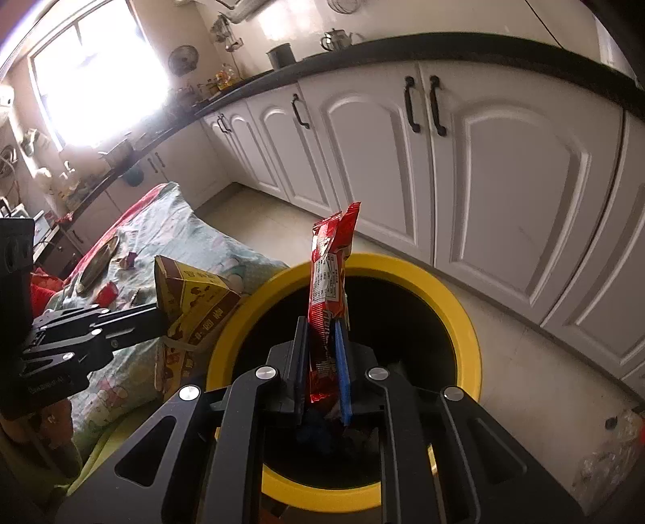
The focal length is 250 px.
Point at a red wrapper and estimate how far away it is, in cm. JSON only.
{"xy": [334, 231], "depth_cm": 14.6}
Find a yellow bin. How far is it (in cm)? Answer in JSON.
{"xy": [415, 323], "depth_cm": 26.5}
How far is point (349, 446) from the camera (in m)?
0.317
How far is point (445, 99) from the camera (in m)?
0.342
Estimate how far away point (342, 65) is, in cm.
43.1
